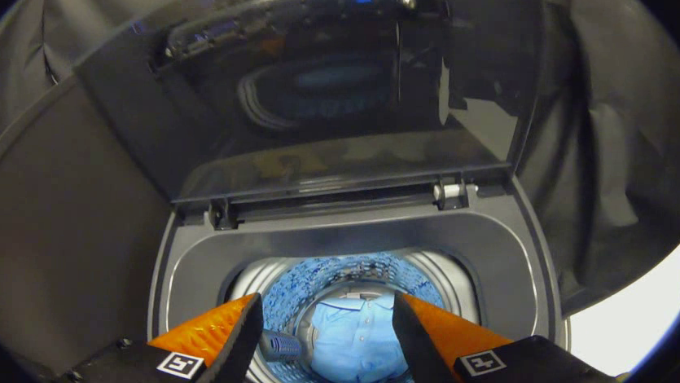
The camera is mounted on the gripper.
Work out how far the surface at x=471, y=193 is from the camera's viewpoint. 24.6 cm.
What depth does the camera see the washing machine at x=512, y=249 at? 19.8 cm.
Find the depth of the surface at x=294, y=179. 26.9 cm.
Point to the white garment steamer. Not in the image.
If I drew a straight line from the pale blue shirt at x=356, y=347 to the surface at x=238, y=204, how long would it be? 22.0 cm.
